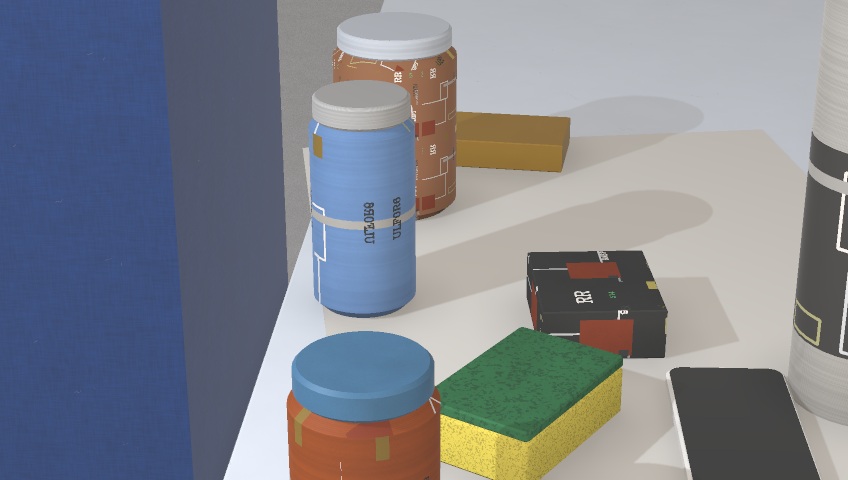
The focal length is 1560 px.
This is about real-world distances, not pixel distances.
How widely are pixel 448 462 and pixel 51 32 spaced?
1111mm

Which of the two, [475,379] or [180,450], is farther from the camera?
[180,450]

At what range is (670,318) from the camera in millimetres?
984

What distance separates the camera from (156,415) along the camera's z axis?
6.446 ft

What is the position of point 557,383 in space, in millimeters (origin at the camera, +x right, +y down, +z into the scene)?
(71, 76, 830)

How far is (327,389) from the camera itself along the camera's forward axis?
2.251 feet

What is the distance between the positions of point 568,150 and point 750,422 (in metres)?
0.465

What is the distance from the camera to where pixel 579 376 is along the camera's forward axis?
837 millimetres

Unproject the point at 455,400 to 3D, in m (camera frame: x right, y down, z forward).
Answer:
(0.016, 0.083, 0.813)

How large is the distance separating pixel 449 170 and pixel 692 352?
26.9 cm

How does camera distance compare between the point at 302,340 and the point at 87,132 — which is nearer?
the point at 302,340

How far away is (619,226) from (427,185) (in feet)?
0.463

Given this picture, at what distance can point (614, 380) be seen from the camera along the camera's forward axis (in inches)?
33.65

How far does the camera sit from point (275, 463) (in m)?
0.825

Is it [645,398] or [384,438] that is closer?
[384,438]

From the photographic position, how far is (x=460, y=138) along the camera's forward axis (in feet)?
4.046

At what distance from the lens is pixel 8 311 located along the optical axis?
6.299 ft

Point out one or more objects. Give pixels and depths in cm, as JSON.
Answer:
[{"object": "sponge", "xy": [526, 405], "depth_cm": 80.8}]
